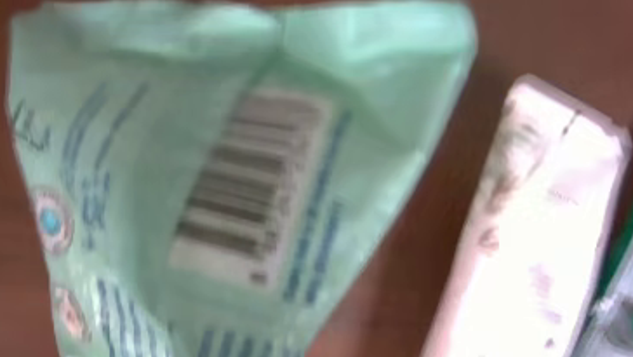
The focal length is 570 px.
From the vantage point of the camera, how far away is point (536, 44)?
0.293 meters

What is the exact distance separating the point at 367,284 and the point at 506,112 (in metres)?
0.102

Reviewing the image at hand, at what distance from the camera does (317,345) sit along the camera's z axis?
283mm

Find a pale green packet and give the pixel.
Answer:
(120, 303)

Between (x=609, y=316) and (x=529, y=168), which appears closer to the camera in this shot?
(x=529, y=168)

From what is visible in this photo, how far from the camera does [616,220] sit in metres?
0.298

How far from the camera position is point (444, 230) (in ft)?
0.953

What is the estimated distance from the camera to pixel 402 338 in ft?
0.951

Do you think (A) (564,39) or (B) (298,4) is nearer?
(B) (298,4)

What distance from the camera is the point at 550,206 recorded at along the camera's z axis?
266 mm

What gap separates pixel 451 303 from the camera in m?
0.261

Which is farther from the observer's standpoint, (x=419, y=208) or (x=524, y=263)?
(x=419, y=208)

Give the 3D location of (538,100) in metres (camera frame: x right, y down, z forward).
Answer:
(0.095, -0.034, 0.267)

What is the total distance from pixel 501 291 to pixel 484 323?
0.016 m

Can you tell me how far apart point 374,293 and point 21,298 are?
0.575 feet

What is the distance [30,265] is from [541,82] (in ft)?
0.868

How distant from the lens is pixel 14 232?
0.256 metres

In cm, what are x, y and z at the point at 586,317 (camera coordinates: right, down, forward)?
(12.7, 6.7, 29.0)
